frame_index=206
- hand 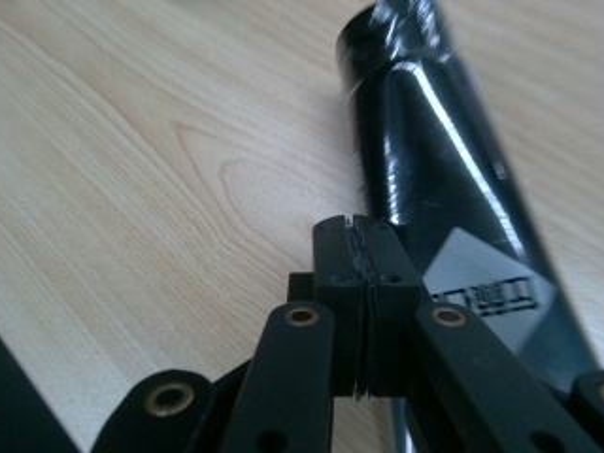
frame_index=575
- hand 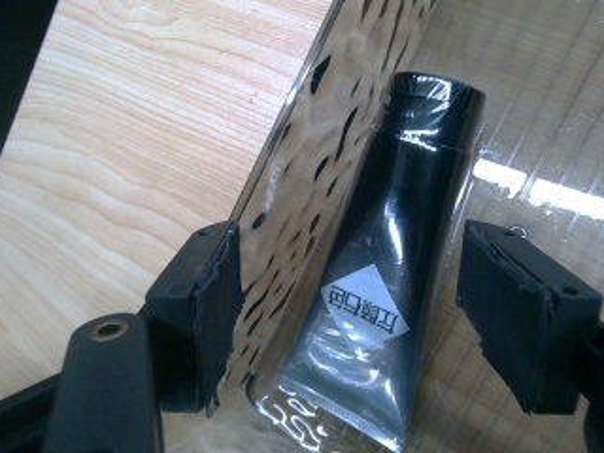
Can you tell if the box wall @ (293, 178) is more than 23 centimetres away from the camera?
no
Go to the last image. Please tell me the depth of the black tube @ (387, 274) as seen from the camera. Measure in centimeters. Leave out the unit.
15.2
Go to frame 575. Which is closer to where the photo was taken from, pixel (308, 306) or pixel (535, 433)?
pixel (535, 433)
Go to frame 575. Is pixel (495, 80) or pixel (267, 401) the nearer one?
pixel (495, 80)
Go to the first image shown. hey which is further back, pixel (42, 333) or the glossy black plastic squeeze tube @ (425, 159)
pixel (42, 333)
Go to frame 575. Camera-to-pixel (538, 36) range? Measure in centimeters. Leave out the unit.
16.3
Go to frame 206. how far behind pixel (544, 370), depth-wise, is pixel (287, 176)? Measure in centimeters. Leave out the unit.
6.6
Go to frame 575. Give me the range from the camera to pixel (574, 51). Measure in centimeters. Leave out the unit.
15.8
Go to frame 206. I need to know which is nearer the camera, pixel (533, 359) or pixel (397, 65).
pixel (533, 359)
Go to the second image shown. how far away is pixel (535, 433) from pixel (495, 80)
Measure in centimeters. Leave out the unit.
14.3
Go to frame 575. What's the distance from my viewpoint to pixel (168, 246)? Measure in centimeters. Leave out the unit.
23.2
